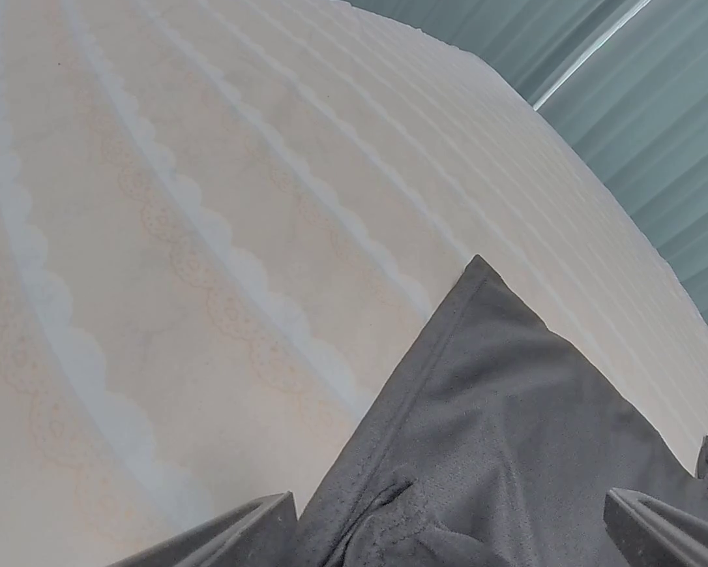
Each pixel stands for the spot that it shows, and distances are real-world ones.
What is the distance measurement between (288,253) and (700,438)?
1.907 feet

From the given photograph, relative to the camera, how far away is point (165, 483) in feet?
0.317

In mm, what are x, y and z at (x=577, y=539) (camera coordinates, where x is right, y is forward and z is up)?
(119, 129, -145)

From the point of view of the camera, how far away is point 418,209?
259 millimetres

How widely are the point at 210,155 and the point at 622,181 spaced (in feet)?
5.186

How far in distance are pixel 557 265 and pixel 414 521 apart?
12.60 inches

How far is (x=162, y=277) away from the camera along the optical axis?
0.141 metres

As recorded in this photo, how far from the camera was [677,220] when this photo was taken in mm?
1032

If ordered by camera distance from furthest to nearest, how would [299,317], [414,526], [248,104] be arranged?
1. [248,104]
2. [299,317]
3. [414,526]

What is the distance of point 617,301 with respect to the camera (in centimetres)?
37.8

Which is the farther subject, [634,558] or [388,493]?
[388,493]

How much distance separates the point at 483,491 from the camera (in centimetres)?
13.2

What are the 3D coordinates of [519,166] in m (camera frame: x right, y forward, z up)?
(0.254, 0.490, 0.197)

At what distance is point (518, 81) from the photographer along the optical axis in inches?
50.36

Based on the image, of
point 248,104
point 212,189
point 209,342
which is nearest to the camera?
point 209,342

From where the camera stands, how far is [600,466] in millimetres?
168

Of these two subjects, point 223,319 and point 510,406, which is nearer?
point 223,319

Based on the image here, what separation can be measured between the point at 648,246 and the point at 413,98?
97.9 centimetres

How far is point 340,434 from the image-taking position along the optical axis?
13.1cm

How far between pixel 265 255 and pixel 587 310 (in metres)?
0.325

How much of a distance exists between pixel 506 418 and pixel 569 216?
17.75 inches

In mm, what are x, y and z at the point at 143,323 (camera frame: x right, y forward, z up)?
(-82, 127, -13)

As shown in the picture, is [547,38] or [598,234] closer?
[598,234]
